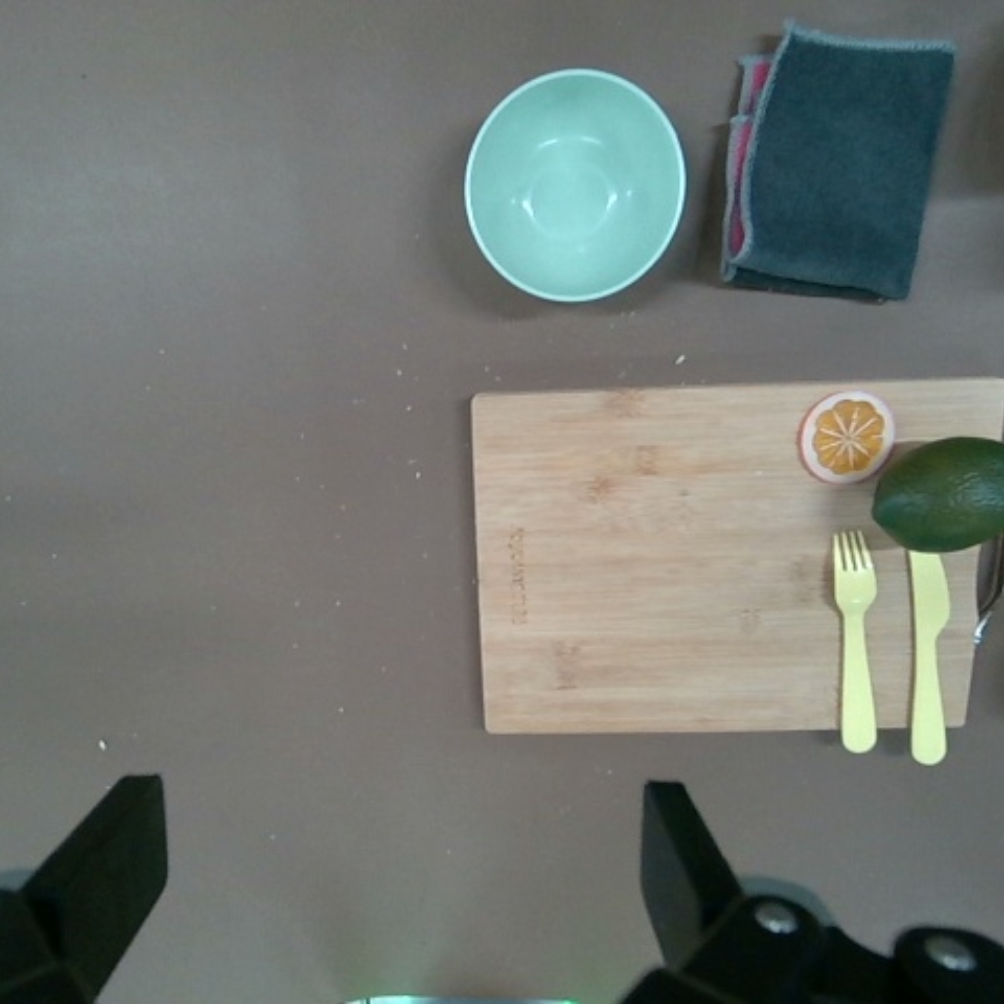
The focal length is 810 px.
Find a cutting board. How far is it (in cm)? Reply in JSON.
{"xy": [653, 523], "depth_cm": 52.4}
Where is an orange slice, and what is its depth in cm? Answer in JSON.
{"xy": [848, 434], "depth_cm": 49.8}
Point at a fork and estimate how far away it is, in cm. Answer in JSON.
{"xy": [852, 565], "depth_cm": 51.4}
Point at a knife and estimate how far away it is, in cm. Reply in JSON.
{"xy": [927, 569], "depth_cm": 51.7}
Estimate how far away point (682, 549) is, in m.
0.53
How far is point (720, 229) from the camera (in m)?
0.49
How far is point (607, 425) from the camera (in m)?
0.51
